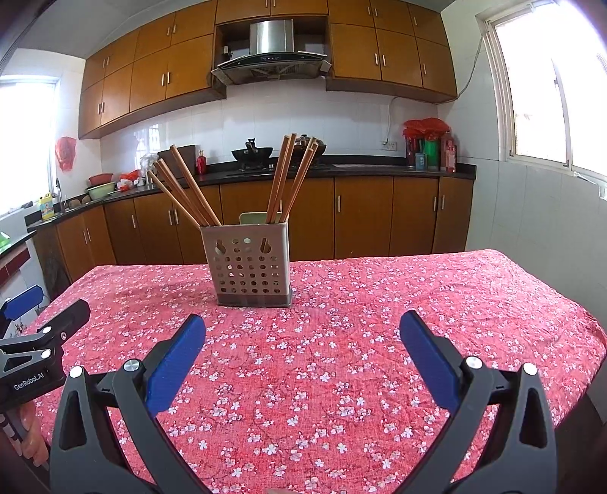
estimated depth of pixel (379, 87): 1.5 metres.
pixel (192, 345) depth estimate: 0.1 metres.
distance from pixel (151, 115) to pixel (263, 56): 1.2 metres.
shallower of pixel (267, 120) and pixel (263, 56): Pixel (263, 56).
